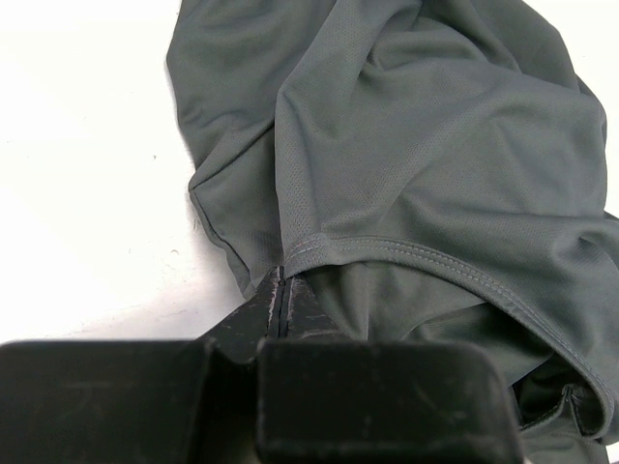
Find the depth of the spot at pixel 502,209. Report lengths in inches.

Roughly 7.8 inches.

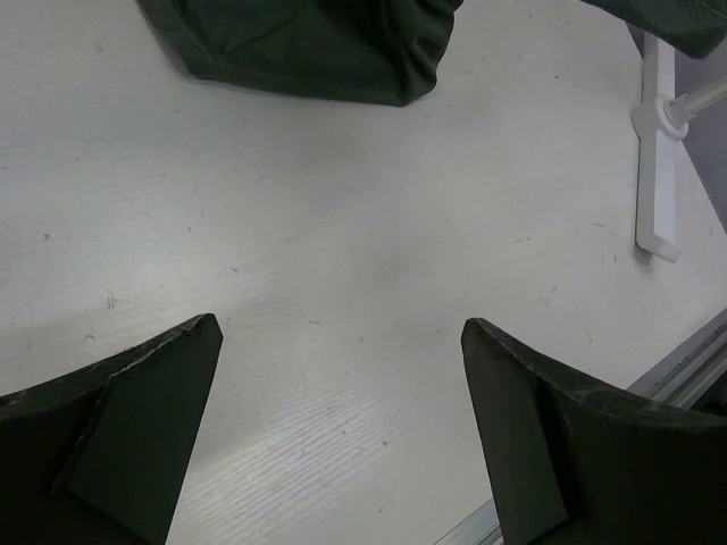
Find the depth of the spot at pixel 336,511. Report lengths in inches.

Roughly 9.9 inches.

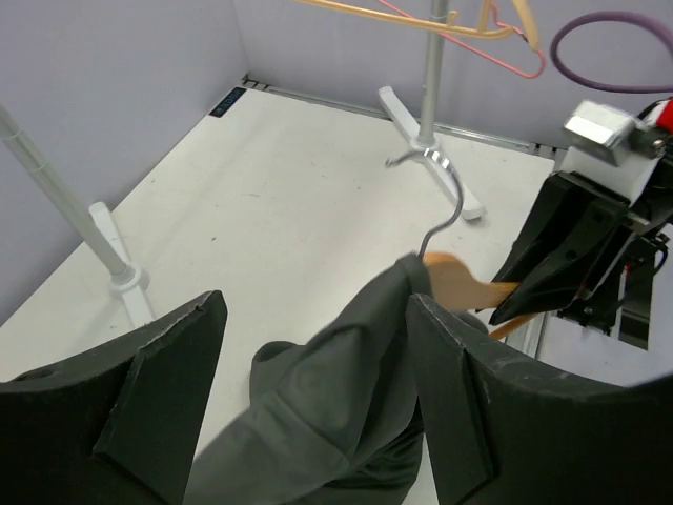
Find the depth of the spot at pixel 29,280. Report lengths in inches.

Roughly 26.5 inches.

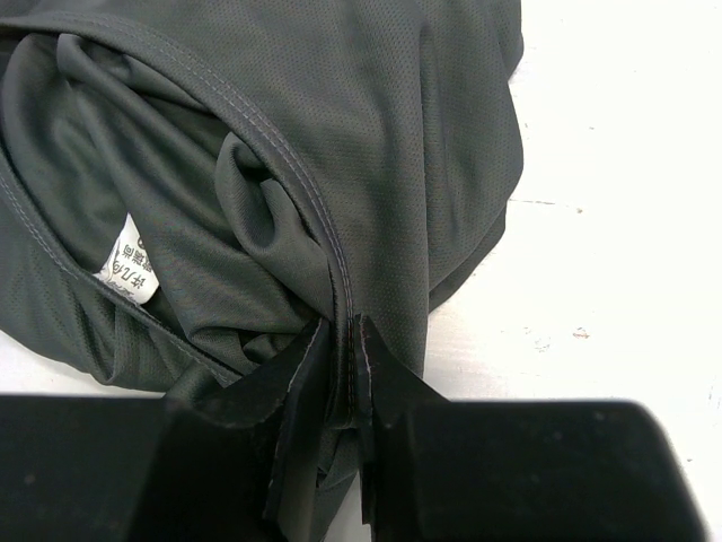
Find the depth of the spot at pixel 474,116. Report lengths in inches.

Roughly 6.4 inches.

